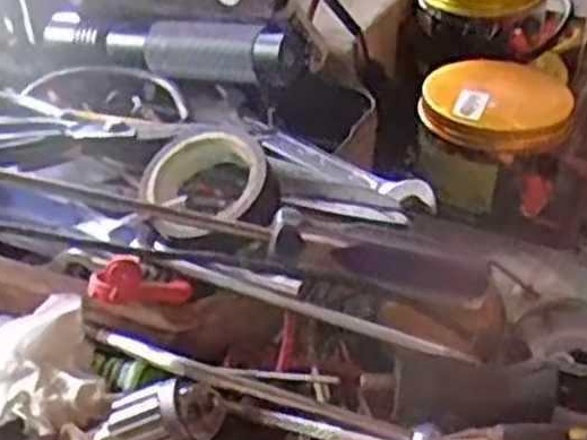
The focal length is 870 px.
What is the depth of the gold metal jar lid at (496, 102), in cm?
47.7
